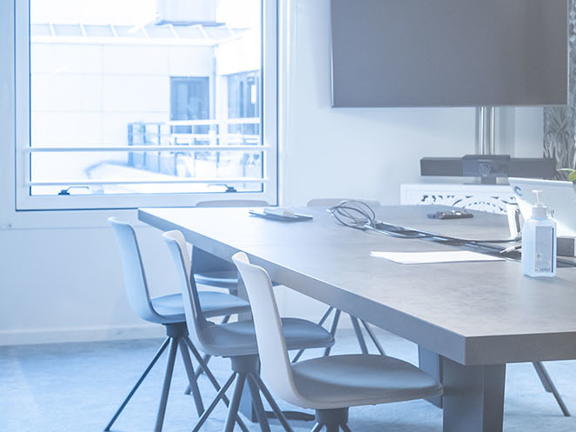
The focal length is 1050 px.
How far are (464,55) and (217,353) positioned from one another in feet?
11.2

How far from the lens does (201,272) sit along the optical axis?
16.6 ft

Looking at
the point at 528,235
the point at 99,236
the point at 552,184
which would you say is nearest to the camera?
the point at 528,235

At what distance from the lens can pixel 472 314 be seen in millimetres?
2319

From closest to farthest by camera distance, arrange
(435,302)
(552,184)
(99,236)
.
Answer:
1. (435,302)
2. (552,184)
3. (99,236)

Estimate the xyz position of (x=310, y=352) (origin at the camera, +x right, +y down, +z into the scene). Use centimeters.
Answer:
(13, 80, 626)

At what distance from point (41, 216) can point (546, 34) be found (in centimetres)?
327

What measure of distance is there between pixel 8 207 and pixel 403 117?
2.58m

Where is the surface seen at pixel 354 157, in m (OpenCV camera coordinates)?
(0.42, -0.38, 6.80)

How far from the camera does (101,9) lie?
6.42 meters

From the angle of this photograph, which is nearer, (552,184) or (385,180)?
(552,184)

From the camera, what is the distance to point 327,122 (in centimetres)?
674

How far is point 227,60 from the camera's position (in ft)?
22.1

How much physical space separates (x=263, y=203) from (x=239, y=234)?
185cm

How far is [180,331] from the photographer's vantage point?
4.21 meters

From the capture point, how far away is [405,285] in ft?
8.96

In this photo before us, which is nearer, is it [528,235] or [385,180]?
[528,235]

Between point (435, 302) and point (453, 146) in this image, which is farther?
point (453, 146)

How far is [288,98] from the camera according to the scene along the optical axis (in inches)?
262

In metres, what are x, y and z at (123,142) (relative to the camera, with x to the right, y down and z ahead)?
(-1.03, -0.47, 6.53)

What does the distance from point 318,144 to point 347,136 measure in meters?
0.20

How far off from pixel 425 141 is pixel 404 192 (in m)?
0.60

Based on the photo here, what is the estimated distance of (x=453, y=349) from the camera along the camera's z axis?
2113 millimetres
